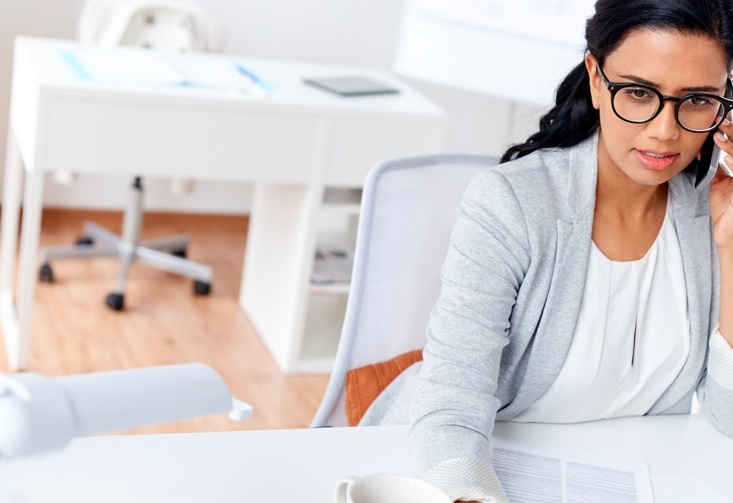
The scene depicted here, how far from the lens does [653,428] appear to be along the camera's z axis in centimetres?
138

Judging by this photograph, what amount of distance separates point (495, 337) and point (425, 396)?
0.13 m

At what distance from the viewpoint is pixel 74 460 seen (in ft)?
3.61

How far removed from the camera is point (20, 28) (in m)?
3.99

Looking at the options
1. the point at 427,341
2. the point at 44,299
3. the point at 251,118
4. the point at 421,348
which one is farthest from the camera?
the point at 44,299

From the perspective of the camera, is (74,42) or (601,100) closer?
(601,100)

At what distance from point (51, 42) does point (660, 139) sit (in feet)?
7.37

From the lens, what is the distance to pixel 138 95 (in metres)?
2.80

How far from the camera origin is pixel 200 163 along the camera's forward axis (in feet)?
9.60

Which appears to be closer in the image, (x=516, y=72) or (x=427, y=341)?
(x=427, y=341)

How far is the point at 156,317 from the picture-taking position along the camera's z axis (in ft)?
11.2

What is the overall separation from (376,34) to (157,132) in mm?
1701

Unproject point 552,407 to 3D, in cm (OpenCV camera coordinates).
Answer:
(23, 19, 139)

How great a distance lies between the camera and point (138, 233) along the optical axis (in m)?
3.65

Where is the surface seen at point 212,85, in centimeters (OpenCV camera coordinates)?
(-39, -42, 295)

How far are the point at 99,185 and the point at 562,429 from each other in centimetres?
320

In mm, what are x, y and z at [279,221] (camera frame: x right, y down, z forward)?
(-250, -85, 3319)

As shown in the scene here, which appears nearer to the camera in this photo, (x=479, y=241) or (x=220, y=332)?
(x=479, y=241)

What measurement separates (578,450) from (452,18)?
8.49ft

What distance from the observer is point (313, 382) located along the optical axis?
312 cm

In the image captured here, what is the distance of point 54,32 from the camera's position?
4039 millimetres

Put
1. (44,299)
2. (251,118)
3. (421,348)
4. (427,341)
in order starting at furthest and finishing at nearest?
(44,299), (251,118), (421,348), (427,341)

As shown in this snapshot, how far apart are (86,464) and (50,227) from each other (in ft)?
10.4
